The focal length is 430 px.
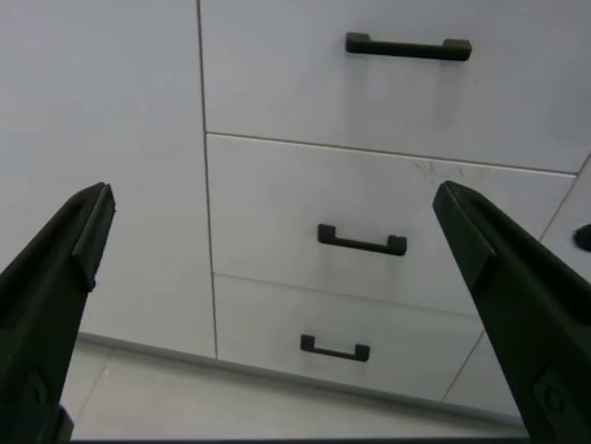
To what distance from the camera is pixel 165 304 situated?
2.060ft

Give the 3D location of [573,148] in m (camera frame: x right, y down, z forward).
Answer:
(0.258, -0.069, 0.439)

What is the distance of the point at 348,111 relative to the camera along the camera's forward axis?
433mm

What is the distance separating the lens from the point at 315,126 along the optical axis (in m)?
0.445

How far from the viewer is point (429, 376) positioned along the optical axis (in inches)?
26.44

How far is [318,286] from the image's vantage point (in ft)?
1.894

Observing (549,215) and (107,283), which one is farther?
(107,283)

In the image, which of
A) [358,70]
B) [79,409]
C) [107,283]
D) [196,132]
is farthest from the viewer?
[79,409]

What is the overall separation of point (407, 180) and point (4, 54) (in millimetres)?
446

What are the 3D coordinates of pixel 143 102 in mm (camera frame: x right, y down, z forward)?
(-162, -126, 442)

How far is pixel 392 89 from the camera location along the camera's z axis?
1.369ft

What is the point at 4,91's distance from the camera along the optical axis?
448 millimetres

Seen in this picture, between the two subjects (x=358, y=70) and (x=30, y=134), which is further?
(x=30, y=134)

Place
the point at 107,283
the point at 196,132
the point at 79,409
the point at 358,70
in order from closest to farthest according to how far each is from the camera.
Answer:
the point at 358,70, the point at 196,132, the point at 107,283, the point at 79,409

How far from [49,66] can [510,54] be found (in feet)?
1.450

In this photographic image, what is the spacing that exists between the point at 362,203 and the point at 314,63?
164 mm

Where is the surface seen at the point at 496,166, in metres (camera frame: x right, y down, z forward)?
(0.197, -0.054, 0.457)

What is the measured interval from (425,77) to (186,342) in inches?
20.30

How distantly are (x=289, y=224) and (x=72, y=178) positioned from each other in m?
0.275

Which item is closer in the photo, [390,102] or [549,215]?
[390,102]

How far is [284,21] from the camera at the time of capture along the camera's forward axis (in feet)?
1.269

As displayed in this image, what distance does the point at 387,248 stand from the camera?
507 mm

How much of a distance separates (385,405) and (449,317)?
0.816ft
